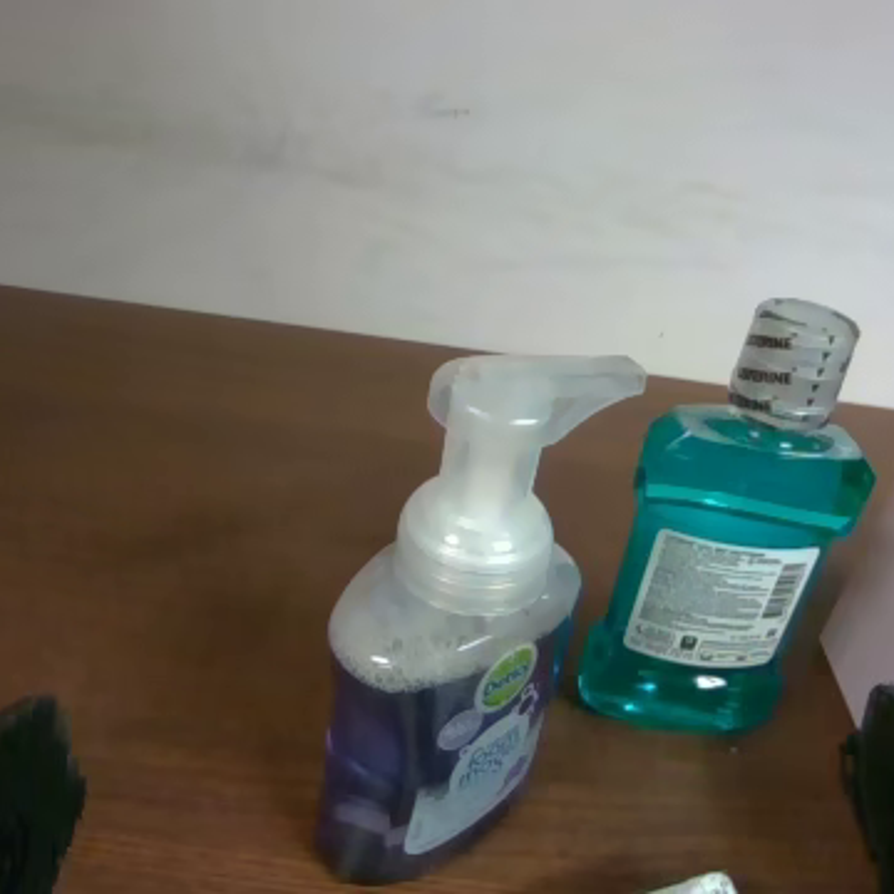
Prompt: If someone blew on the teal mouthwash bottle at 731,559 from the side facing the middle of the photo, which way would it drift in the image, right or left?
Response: right

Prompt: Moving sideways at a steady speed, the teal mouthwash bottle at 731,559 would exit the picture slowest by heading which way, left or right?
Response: left

